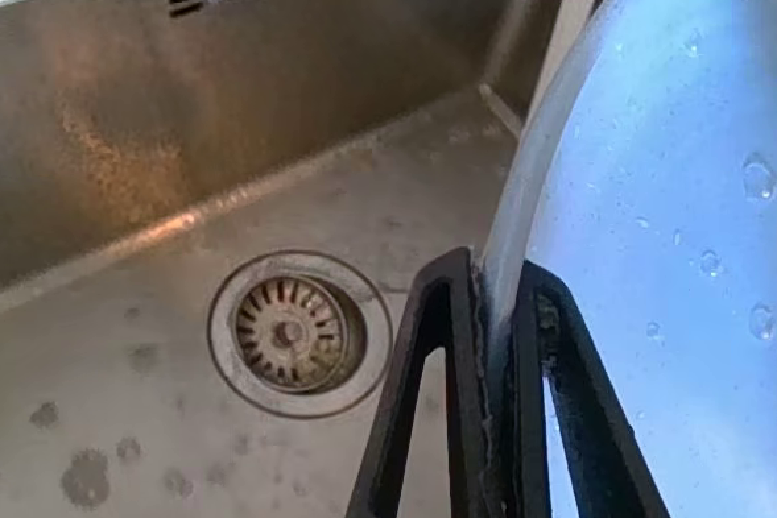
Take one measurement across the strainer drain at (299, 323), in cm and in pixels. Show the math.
True span ≈ 10.7 cm
Endpoints: (299, 252), (299, 417)
Span in pixels = 417 - 252 = 165 px
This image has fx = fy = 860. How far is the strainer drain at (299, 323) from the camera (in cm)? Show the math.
Depth = focal length × true span / span in pixels = 860 × 10.7 / 165 = 55.8 cm
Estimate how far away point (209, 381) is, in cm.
50.8
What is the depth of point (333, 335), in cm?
53.8
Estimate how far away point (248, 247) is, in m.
0.543
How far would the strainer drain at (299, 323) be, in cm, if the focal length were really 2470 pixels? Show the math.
Depth = focal length × true span / span in pixels = 2470 × 10.7 / 165 = 160.2 cm
